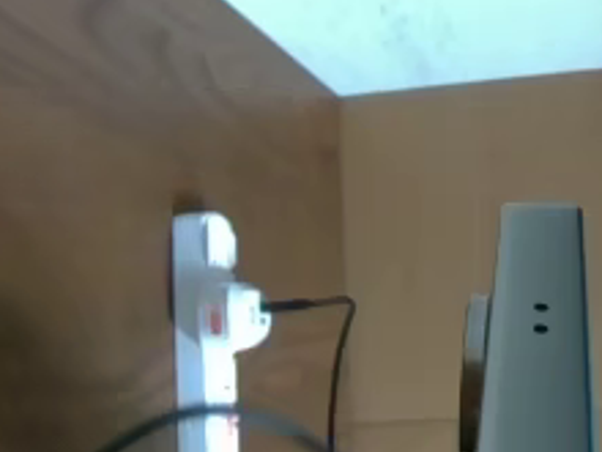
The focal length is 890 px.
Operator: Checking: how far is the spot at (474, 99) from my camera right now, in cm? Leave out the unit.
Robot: 110
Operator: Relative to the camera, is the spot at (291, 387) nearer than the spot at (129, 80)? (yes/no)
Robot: No
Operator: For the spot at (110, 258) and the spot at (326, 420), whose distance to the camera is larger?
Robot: spot at (326, 420)
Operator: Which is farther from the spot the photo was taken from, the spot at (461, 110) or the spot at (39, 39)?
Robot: spot at (461, 110)
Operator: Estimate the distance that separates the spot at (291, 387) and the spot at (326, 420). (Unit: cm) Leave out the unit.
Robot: 12
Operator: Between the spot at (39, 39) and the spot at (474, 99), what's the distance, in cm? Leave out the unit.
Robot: 62
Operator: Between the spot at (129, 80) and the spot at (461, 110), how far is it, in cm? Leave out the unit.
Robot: 52
